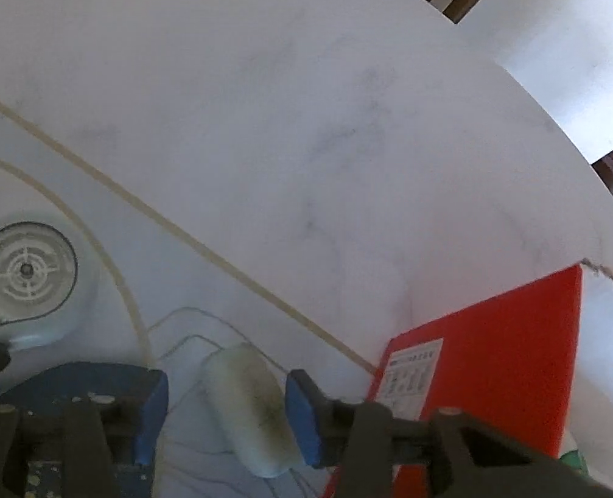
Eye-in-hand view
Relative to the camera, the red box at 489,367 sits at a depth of 130 mm.
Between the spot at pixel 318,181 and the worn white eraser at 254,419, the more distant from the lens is the spot at pixel 318,181.
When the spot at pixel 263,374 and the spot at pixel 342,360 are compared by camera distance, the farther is the spot at pixel 342,360.
